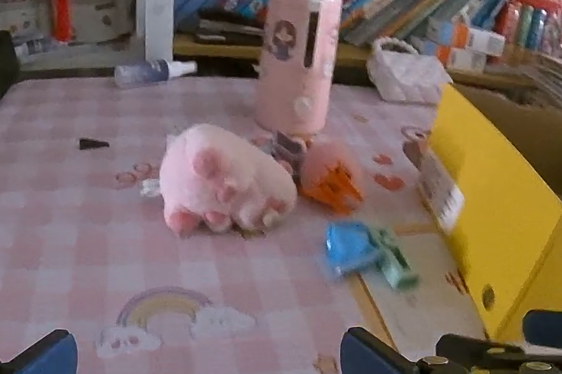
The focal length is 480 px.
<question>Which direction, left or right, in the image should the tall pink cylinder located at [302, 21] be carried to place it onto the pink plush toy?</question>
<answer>left</answer>
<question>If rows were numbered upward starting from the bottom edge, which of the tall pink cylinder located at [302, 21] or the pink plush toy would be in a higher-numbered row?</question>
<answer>the tall pink cylinder</answer>
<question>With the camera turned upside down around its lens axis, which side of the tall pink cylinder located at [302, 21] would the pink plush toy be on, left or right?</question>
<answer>right</answer>
